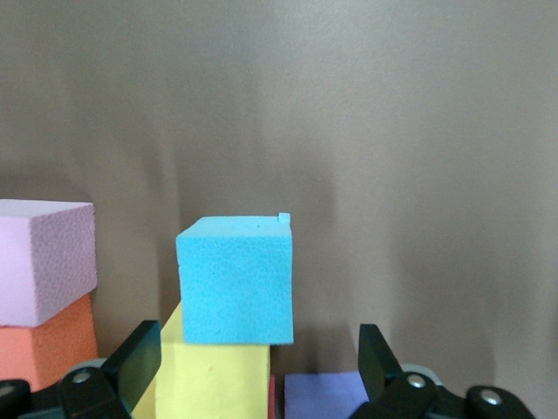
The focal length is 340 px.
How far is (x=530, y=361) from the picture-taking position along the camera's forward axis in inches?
9.61

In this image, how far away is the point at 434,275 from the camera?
233mm

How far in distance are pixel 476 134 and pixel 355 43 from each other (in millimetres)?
98

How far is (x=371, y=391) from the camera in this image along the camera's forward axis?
125 millimetres

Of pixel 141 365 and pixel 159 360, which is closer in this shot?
pixel 141 365

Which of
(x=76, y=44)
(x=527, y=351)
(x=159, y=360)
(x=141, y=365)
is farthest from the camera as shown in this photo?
(x=527, y=351)

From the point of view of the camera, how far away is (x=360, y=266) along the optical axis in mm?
232

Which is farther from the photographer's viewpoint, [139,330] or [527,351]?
[527,351]

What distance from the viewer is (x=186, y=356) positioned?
0.559ft

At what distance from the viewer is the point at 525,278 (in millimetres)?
234

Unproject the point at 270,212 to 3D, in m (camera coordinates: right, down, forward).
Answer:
(-0.007, 0.000, 0.226)

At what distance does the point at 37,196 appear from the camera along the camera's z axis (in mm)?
224

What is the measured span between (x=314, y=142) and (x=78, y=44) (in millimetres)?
160

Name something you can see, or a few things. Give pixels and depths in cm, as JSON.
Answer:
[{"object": "cyan block", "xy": [236, 281], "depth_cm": 16.4}]

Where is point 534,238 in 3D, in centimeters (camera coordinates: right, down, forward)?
(17.4, 1.8, 22.9)

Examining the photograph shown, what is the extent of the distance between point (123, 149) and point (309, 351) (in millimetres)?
189

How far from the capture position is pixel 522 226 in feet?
0.75

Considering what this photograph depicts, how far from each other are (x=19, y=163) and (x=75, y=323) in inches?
4.37
